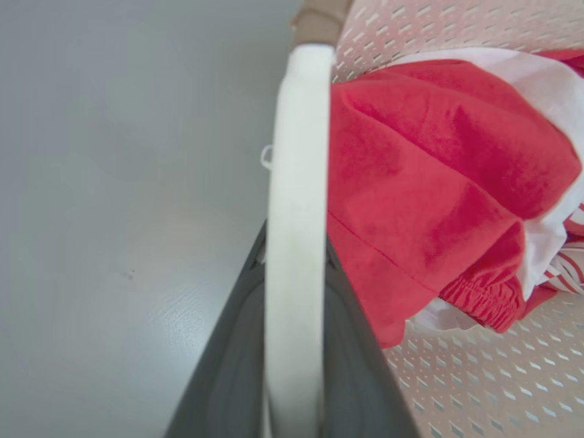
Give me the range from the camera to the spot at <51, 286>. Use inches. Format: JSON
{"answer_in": 8.3}
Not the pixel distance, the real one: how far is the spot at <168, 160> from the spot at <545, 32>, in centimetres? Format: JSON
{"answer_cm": 23.1}
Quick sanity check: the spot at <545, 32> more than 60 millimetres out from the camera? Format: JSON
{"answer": true}
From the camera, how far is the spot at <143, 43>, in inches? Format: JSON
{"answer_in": 7.3}
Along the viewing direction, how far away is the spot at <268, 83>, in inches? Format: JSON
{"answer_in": 8.0}
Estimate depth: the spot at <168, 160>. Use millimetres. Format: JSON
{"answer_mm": 203}
